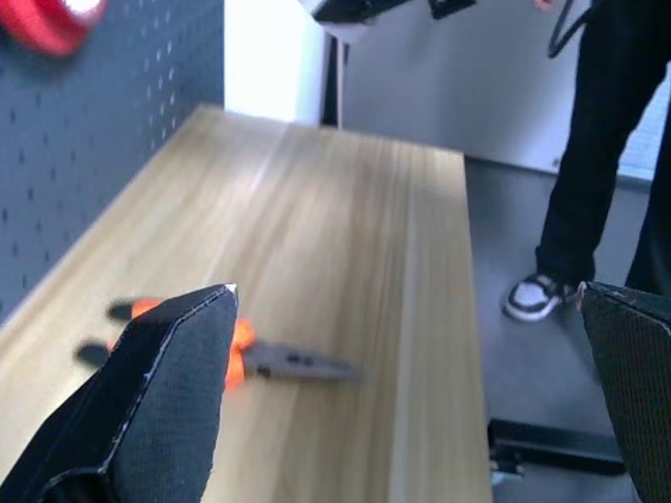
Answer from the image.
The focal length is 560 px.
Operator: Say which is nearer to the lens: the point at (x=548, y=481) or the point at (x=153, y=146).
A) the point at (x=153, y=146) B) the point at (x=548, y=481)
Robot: A) the point at (x=153, y=146)
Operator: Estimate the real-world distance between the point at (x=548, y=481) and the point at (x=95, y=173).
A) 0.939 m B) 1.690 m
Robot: A) 0.939 m
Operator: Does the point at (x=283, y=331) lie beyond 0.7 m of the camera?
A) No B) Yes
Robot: A) No
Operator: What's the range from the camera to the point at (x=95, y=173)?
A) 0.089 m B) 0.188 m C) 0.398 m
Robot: C) 0.398 m
